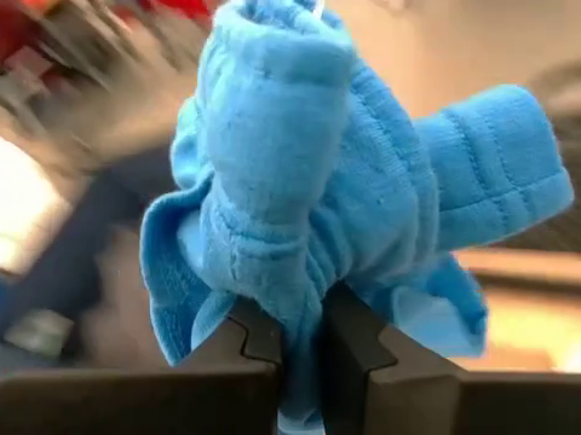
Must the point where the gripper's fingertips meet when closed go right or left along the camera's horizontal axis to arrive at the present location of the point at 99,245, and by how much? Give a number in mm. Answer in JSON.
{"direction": "left", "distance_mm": 248}

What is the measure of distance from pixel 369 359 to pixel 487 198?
0.061m

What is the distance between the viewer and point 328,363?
3.04 inches

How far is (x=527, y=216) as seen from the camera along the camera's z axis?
0.343 feet

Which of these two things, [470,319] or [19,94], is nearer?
[470,319]

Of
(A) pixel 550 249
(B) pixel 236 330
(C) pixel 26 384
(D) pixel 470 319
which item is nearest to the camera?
(C) pixel 26 384

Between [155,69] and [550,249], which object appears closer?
[550,249]

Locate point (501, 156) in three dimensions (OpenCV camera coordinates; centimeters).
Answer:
(5.2, -1.5, 10.2)

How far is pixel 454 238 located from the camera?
0.105m

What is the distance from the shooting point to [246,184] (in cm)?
7.7

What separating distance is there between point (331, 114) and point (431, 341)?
0.072m

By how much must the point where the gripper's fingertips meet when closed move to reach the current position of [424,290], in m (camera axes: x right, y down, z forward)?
(0.036, 0.002, 0.004)

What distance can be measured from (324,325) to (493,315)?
381 mm

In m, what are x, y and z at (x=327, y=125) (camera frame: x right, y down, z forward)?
(0.007, -0.017, 0.074)

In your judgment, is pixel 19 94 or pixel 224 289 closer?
pixel 224 289

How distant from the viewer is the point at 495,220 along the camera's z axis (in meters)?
0.103

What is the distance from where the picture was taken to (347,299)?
0.086 m

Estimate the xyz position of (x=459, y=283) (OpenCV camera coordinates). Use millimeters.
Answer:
(47, 19, 114)

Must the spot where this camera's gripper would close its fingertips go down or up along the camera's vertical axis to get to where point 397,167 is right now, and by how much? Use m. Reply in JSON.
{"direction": "up", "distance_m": 0.030}

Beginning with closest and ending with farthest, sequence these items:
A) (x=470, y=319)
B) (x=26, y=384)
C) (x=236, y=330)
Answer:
(x=26, y=384), (x=236, y=330), (x=470, y=319)

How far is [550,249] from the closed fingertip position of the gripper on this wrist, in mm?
397

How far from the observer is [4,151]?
1467 millimetres

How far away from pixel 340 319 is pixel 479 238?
0.050 metres

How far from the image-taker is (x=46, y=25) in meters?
3.105

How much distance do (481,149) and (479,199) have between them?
0.041ft

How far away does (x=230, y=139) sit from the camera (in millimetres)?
76
